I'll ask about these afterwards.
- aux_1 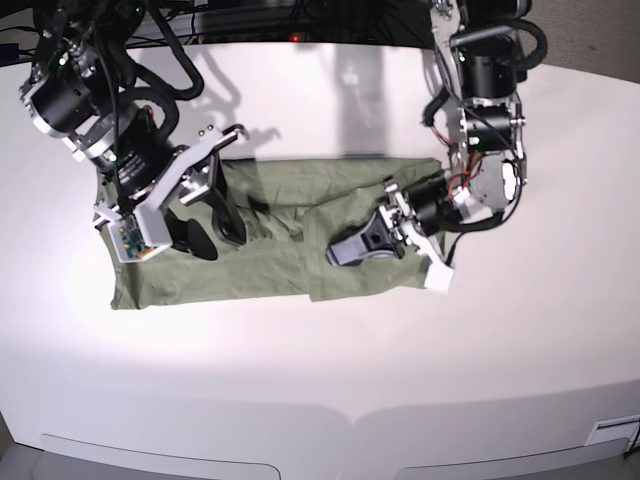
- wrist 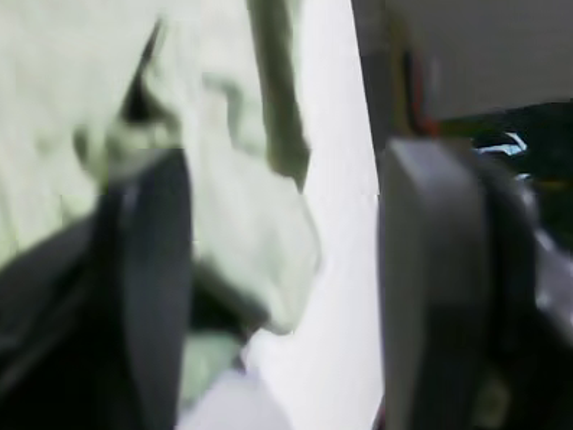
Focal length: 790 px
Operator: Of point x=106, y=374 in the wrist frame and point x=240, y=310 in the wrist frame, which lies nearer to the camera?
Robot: point x=106, y=374 in the wrist frame
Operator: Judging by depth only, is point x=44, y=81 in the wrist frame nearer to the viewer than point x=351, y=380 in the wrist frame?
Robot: yes
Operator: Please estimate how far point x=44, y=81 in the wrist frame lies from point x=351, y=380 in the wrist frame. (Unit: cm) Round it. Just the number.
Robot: 33
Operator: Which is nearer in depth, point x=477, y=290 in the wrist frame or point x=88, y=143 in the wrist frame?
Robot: point x=477, y=290 in the wrist frame
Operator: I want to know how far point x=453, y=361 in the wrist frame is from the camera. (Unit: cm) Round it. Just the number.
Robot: 9
